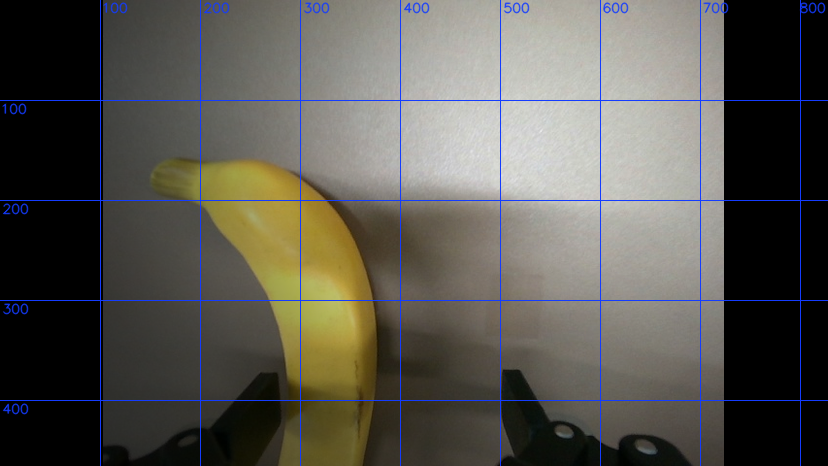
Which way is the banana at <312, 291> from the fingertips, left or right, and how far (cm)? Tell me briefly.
It comes to 2.7 cm to the left.
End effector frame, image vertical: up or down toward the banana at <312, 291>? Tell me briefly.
Move up in the image.
